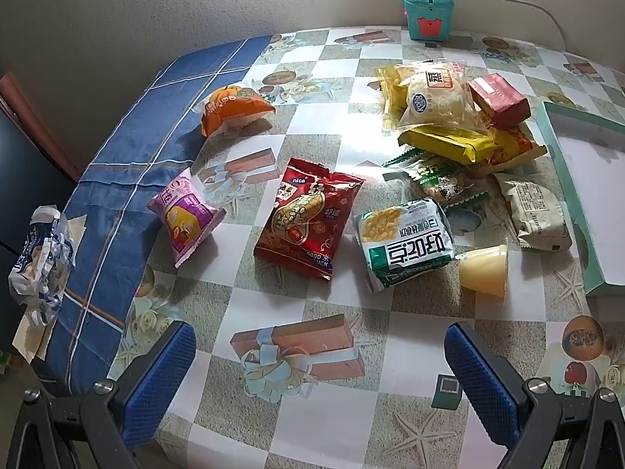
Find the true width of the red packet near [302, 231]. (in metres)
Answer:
Looks like 0.059m.
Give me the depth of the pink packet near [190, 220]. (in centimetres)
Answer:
That's 24.9cm.
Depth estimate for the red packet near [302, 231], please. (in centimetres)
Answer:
It's roughly 23.0cm from the lens.
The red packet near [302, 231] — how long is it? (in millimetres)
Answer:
Looks like 89mm.
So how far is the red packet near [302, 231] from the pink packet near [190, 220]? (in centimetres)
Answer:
Around 10.5cm, point to point.
